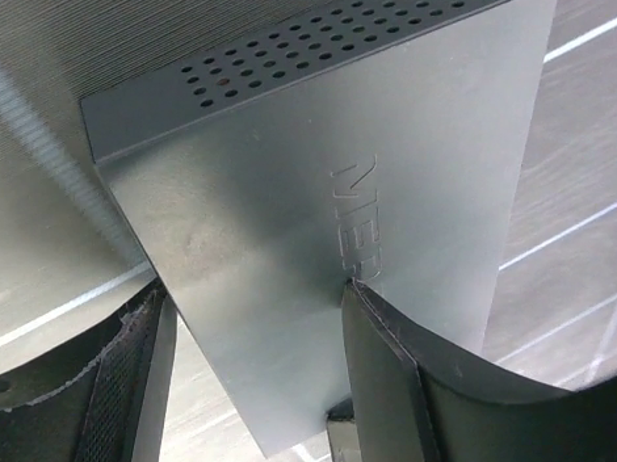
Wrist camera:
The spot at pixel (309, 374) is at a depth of 6.8 inches.
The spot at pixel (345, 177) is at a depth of 4.6 inches.
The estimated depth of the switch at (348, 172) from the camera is 4.6 inches.
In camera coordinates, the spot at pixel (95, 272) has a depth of 5.4 inches.
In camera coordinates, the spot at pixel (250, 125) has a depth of 3.9 inches.
